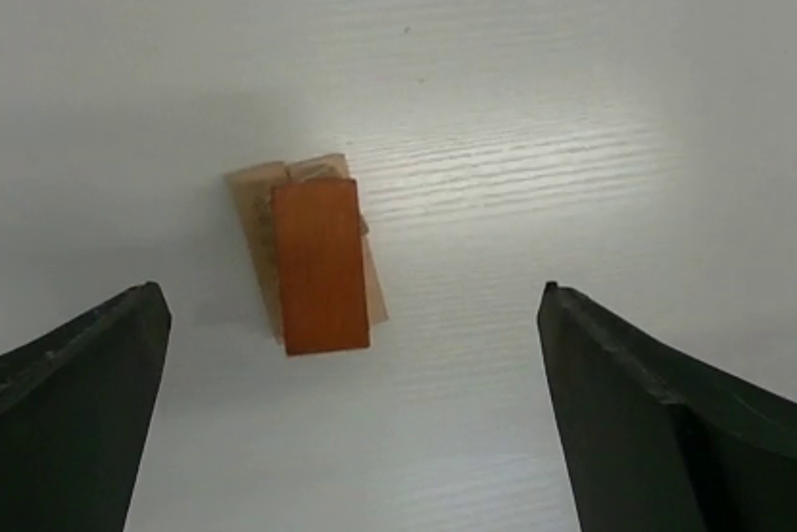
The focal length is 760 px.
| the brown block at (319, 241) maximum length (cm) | 5.9 |
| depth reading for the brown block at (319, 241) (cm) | 26.0 |
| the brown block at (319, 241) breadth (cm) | 2.8 |
